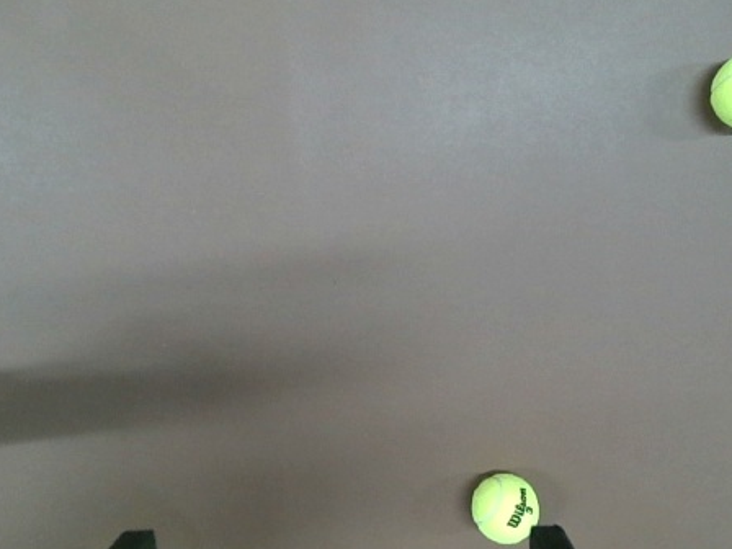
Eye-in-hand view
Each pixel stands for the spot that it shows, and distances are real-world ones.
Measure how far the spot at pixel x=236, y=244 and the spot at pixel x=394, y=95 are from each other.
Close to 0.211 meters.
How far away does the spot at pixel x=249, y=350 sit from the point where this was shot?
0.656 meters or so.
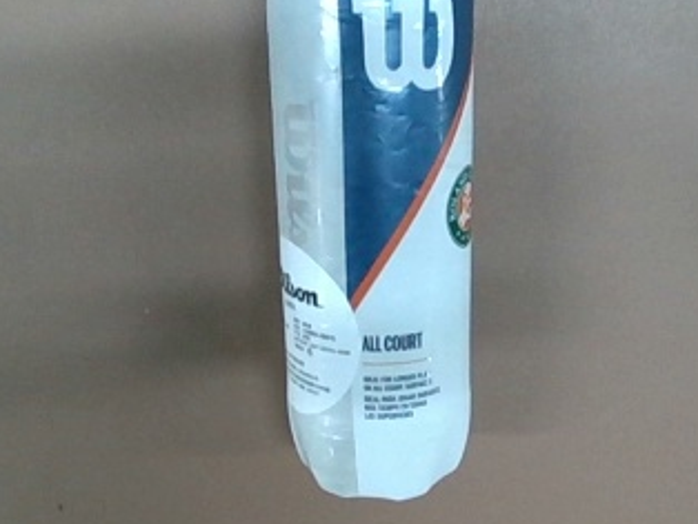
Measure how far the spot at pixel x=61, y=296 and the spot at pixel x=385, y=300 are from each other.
Close to 0.165 meters.
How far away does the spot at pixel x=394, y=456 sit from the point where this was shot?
0.326 meters or so.
